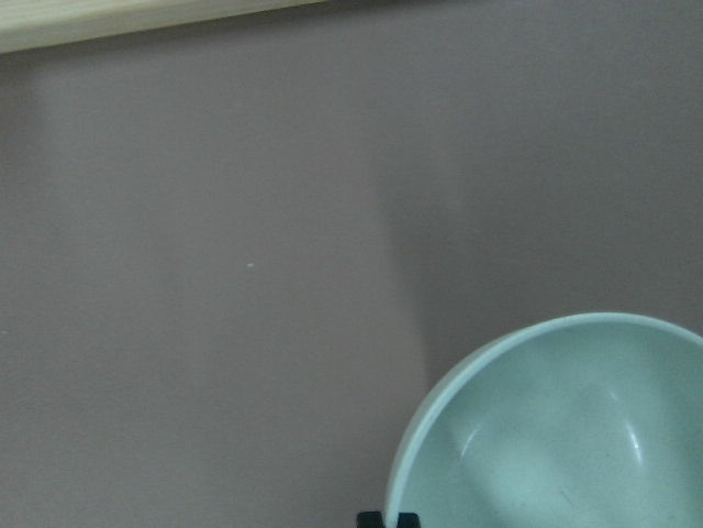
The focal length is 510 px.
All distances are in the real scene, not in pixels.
pixel (290,315) to pixel (522,168) dist: 12cm
pixel (290,315) distance from lens: 21cm
true distance pixel (224,343) to pixel (264,227): 5cm
